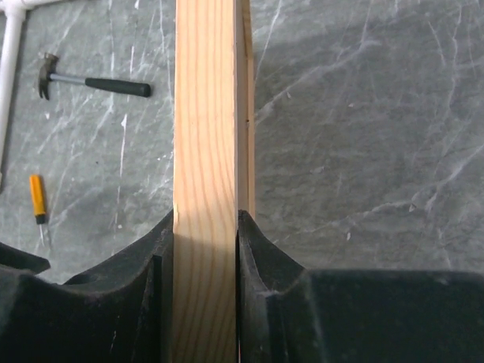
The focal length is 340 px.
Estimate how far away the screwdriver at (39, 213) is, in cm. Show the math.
Real size ≈ 12.1 cm
Edge pixels: (34, 174), (43, 244)
Apparent size = sqrt((43 - 34)^2 + (244 - 174)^2) = 71 px
Depth = focal length * real size / apparent size = 340 * 12.1 / 71 = 57.9 cm
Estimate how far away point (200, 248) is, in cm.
10.3
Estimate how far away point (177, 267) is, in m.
0.11
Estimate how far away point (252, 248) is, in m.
0.10
